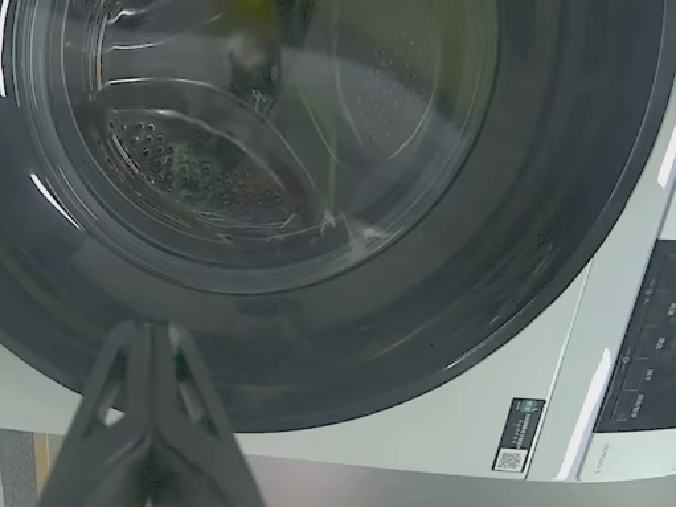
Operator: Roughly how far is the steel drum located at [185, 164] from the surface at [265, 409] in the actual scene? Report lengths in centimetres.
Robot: 17.9
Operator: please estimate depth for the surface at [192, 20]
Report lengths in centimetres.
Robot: 42.9
